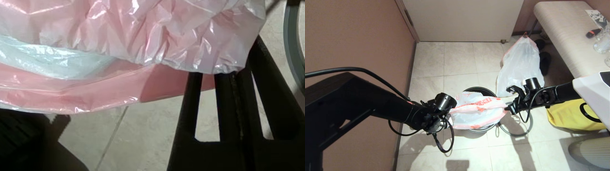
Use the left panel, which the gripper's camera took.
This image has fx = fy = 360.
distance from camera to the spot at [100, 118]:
54.1 cm.
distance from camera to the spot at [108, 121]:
53.6 cm.
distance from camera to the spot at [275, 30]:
36.6 cm.
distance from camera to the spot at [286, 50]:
36.5 cm.
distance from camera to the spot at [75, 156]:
60.0 cm.
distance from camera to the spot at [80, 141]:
58.1 cm.
